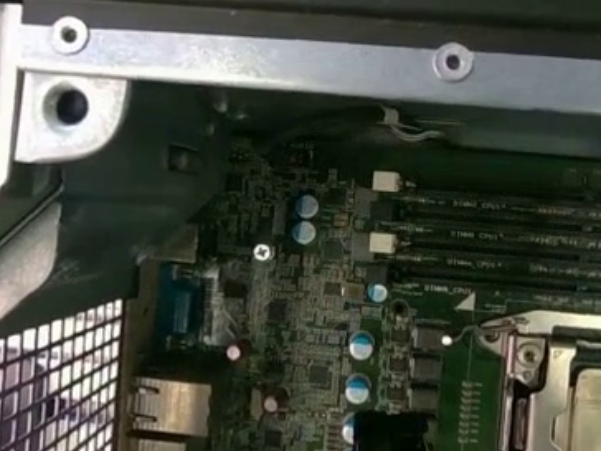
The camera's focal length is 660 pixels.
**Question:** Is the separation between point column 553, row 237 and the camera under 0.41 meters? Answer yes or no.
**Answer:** yes

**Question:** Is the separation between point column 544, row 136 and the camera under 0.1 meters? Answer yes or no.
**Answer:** no

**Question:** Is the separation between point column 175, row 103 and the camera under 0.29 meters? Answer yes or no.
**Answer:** yes

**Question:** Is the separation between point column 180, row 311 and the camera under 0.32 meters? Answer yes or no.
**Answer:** yes

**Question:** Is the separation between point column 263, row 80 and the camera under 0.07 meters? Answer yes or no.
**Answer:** no

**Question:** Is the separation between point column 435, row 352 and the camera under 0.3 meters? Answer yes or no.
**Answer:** yes

